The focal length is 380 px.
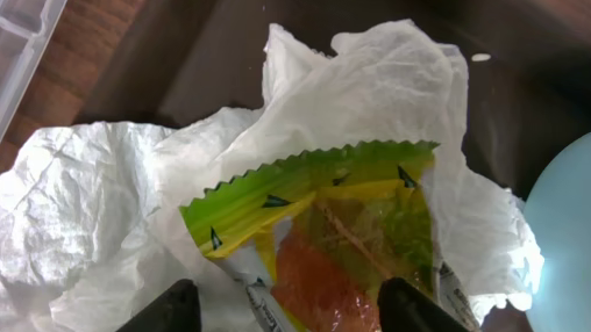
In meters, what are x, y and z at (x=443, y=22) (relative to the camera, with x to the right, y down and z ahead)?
(0.054, -0.052, 0.137)

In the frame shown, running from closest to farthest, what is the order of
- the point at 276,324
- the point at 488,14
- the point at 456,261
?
the point at 276,324 < the point at 456,261 < the point at 488,14

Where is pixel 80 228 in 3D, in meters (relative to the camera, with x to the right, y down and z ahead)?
(-0.047, 0.014, 0.082)

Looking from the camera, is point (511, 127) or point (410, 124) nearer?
point (410, 124)

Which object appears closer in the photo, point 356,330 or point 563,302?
point 356,330

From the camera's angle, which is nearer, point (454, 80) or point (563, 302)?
point (454, 80)

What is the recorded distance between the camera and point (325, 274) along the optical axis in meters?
0.075

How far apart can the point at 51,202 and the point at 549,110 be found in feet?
0.546

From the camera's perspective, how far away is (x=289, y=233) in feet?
0.240

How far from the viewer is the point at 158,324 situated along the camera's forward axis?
0.071 m

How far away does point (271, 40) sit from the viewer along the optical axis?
101mm

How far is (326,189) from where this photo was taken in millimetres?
75

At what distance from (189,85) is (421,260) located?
0.276ft

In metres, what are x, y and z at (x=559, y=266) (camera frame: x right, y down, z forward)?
(0.075, 0.029, 0.109)

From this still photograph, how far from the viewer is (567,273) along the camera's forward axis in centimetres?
10.6

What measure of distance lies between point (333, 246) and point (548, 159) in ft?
0.375

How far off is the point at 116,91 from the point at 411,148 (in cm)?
8.7

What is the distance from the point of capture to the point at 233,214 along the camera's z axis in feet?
0.229

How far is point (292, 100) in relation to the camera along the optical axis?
0.081m

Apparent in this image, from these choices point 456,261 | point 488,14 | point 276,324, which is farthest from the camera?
point 488,14

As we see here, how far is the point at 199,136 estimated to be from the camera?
3.88 inches

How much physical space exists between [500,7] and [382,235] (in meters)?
0.116

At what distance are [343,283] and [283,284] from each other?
12 millimetres
